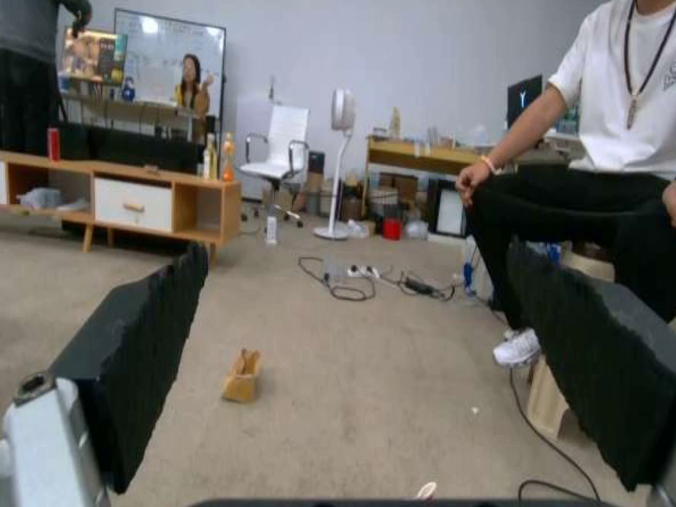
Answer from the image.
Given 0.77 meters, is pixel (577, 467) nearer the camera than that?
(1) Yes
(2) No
2
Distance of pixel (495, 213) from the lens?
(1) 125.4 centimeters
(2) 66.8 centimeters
1
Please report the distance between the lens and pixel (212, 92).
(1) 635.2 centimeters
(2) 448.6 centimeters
2
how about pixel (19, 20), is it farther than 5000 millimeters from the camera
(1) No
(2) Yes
1
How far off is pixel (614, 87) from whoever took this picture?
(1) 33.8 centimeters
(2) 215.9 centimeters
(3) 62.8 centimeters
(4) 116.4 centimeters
4
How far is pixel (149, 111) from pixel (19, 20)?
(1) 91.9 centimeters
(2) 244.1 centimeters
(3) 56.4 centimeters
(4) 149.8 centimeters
1
